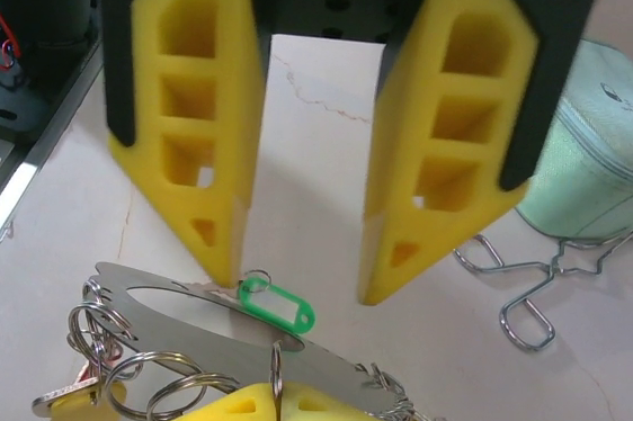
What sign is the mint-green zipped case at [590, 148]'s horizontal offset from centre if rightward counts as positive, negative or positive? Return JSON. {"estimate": "positive"}
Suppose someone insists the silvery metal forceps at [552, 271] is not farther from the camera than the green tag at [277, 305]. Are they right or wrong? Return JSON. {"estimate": "wrong"}
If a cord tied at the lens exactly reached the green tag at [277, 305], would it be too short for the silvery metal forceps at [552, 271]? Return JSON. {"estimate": "yes"}
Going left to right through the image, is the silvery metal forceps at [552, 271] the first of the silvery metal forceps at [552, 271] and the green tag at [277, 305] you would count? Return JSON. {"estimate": "no"}
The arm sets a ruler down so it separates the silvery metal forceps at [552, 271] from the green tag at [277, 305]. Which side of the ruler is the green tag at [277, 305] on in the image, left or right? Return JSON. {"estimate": "left"}
